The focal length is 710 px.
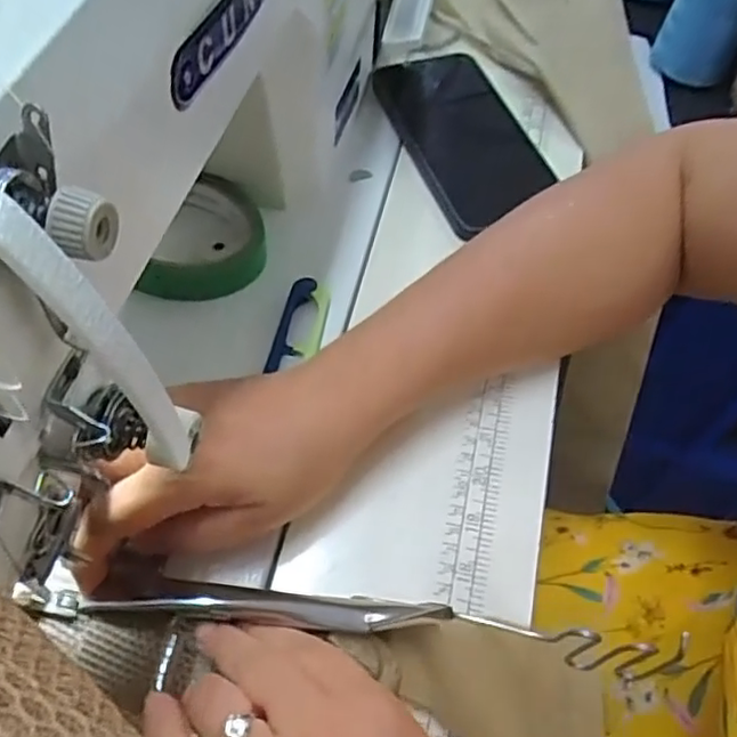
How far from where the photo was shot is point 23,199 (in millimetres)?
154

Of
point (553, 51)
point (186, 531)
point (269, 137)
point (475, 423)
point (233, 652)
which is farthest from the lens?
point (553, 51)

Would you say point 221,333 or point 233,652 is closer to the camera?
point 233,652

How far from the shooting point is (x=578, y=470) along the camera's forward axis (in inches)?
23.88

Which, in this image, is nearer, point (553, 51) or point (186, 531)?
point (186, 531)

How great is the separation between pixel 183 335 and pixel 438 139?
0.217 m

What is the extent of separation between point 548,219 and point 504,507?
0.147 meters

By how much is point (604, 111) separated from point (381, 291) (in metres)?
0.294

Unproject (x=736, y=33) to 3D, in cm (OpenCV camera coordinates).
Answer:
(28.2, -25.5, 56.1)

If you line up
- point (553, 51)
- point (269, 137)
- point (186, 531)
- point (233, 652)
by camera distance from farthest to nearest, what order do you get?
point (553, 51) → point (269, 137) → point (186, 531) → point (233, 652)

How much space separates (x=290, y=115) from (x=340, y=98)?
2.06 inches

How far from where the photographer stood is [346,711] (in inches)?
8.60

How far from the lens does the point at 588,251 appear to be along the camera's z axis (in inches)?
13.86

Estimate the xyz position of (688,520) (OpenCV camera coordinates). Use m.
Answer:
(0.237, 0.113, 0.514)

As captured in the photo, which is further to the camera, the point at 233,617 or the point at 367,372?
the point at 367,372

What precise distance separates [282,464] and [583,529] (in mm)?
288

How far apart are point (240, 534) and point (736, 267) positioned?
10.60 inches

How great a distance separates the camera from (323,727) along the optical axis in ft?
0.698

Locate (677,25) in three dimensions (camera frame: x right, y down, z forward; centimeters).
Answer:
(24.2, -26.7, 57.5)

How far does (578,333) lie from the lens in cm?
37.0

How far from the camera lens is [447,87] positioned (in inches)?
20.38

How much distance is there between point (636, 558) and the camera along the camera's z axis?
1.583 ft

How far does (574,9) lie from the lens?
0.602 meters
